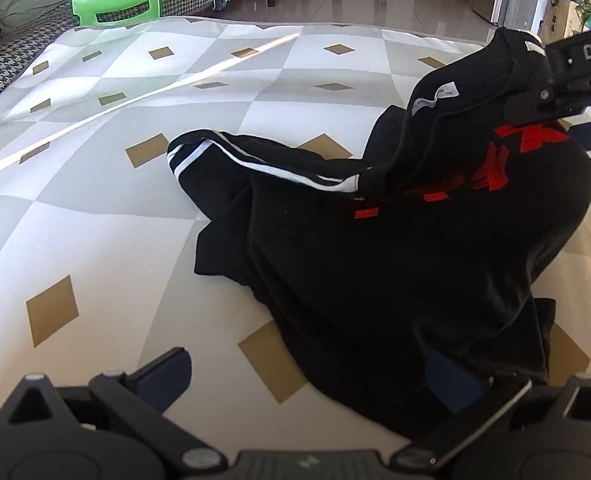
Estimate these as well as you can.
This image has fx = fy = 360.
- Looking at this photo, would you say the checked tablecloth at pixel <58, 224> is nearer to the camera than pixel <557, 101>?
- No
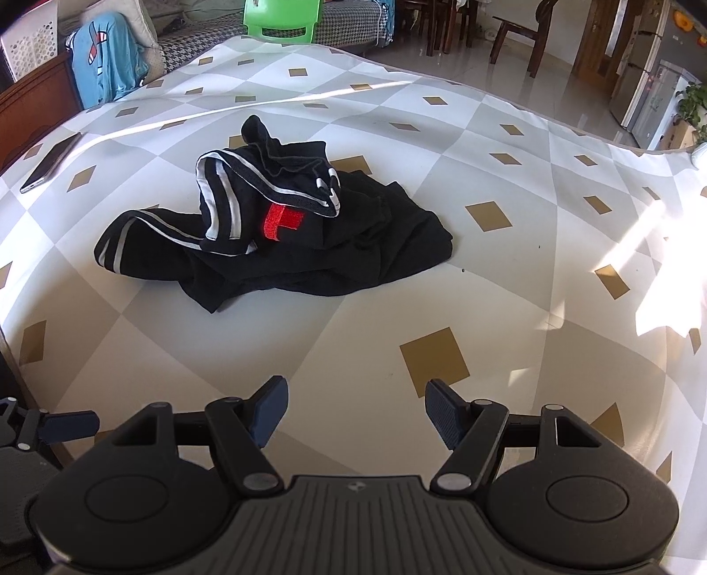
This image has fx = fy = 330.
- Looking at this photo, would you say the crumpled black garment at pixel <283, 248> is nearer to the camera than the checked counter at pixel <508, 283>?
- Yes
